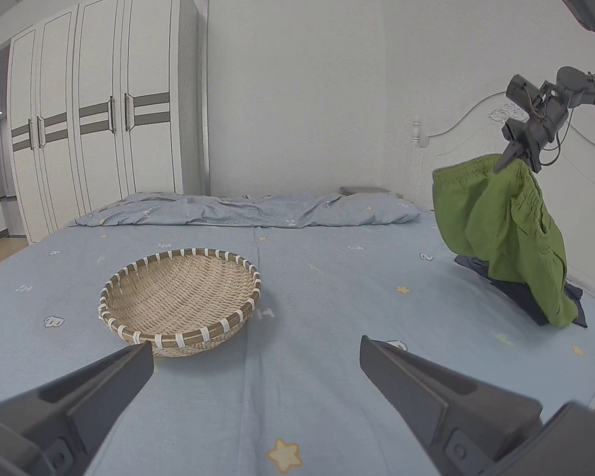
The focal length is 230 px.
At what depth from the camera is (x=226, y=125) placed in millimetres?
1643

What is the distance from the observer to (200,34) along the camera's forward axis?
4.255 ft

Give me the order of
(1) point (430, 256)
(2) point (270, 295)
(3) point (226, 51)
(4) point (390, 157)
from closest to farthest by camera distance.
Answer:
1. (2) point (270, 295)
2. (1) point (430, 256)
3. (3) point (226, 51)
4. (4) point (390, 157)

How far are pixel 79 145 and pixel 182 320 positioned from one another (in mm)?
1571

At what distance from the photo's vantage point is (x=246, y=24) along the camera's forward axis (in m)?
1.36

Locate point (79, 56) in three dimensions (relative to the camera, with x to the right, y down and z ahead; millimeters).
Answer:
(-1362, -1204, 784)

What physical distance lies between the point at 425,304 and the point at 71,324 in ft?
2.31

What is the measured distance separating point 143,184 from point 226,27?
4.712 ft

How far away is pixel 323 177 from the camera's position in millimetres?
1932

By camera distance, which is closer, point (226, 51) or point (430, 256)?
point (430, 256)

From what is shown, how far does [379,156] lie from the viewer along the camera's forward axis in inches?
77.64

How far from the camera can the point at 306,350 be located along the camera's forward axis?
0.33 m

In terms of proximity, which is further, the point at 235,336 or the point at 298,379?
the point at 235,336

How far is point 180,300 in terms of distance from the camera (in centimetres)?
40.3

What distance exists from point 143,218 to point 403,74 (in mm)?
1986

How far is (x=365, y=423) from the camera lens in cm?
22.4

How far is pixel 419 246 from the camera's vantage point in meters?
0.77

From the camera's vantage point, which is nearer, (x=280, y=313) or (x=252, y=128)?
(x=280, y=313)

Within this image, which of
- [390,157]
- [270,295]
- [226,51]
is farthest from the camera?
[390,157]

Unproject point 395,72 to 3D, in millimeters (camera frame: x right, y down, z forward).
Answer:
(846, -1313, 1551)

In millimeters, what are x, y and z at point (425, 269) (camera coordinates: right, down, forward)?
(361, 88, 609)

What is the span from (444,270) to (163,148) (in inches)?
58.40

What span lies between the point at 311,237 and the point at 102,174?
1.40 m
